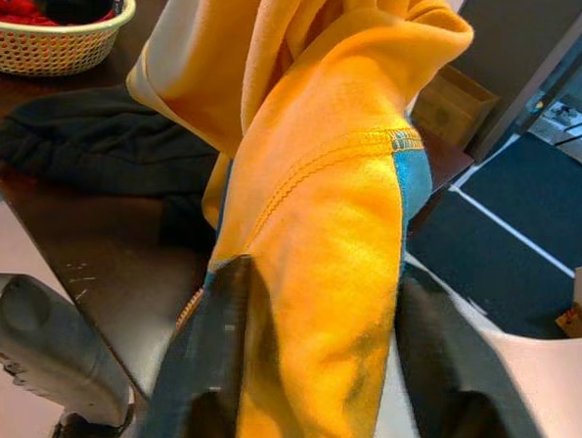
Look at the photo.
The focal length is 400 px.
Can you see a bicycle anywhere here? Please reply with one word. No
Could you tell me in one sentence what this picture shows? A gripper is holding up a yellow-orange piece of fabric with blue trim over a dark table, where a dark garment and a basket also rest.
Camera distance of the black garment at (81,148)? I'd say 45.1 cm.
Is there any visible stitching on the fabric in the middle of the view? Yes, there is.
